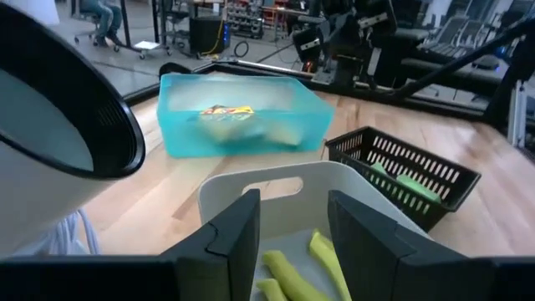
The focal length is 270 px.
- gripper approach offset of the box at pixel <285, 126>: 33cm
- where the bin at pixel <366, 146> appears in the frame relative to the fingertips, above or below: Above
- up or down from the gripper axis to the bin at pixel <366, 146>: Down
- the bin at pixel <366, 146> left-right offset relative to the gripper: Right 15cm
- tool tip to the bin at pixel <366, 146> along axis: 34cm
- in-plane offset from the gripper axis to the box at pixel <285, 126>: Right 1cm / down 5cm
